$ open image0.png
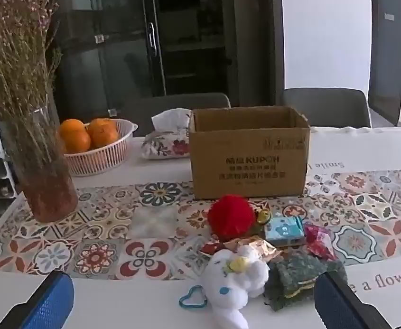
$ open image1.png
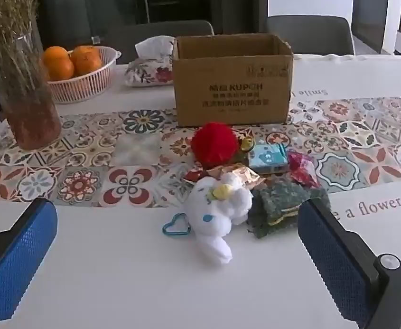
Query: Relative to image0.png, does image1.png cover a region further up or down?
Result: down
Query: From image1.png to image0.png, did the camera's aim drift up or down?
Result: up
